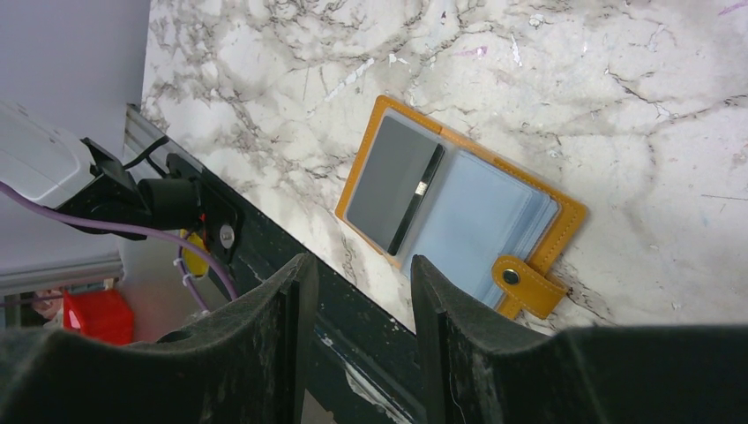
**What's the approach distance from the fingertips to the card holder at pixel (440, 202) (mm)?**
79 millimetres

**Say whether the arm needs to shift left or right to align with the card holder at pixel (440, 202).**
right

